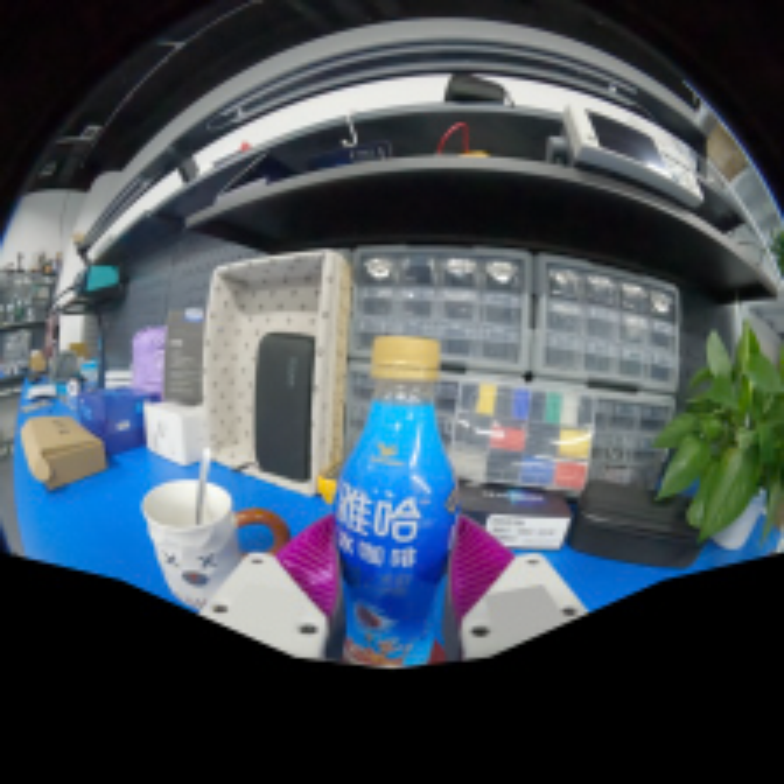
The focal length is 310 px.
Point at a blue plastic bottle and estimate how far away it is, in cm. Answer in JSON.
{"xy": [397, 512], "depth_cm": 10.0}
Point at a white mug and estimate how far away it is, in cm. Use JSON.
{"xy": [194, 558], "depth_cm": 15.3}
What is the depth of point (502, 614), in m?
0.063
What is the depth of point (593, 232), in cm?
36.5
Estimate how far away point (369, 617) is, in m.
0.108
